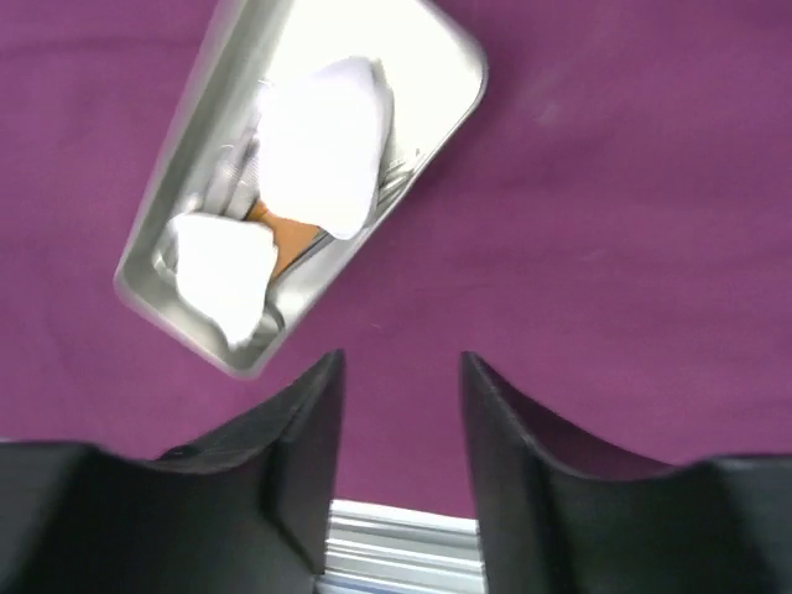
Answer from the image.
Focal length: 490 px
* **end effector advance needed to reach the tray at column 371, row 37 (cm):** 10.8
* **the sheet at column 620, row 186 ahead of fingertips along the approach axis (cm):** 7.6
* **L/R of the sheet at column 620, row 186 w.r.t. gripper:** right
